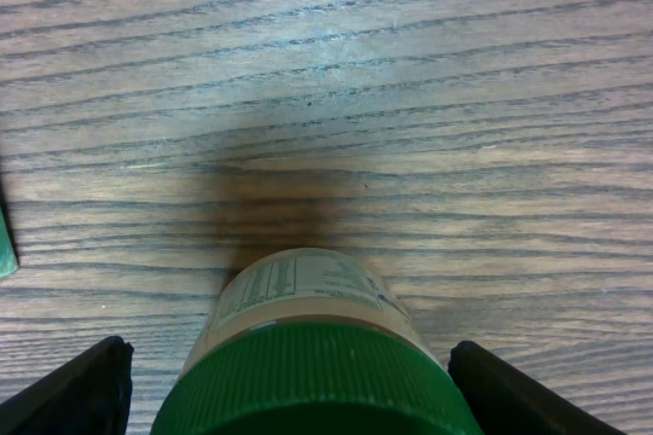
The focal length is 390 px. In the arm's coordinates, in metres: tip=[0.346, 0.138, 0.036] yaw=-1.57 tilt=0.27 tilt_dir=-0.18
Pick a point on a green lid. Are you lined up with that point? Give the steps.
Green lid: at (306, 378)
Spot straight below the gripper: (295, 294)
Offset right in the image: about 0.000 m
Offset up in the image: about 0.015 m (as if seen from straight overhead; perspective puts the point's pixel below the landing spot)
Image right, in the arm's axes = (cos(yaw), sin(yaw)) = (cos(-1.57), sin(-1.57)) = (0.001, -1.000)
Image up, in the arm's axes = (-sin(yaw), cos(yaw)) = (1.000, 0.001)
Move = offset right * image right + offset up * image up = 0.000 * (0.001, -1.000) + 0.015 * (1.000, 0.001) = (0.015, 0.000) m
New position = tip + move = (0.346, 0.138) + (0.015, 0.000) = (0.361, 0.138) m
Length of the move = sqrt(0.015^2 + 0.000^2) = 0.015 m
Lined up (within 0.02 m)? 0.015 < 0.02, so yes
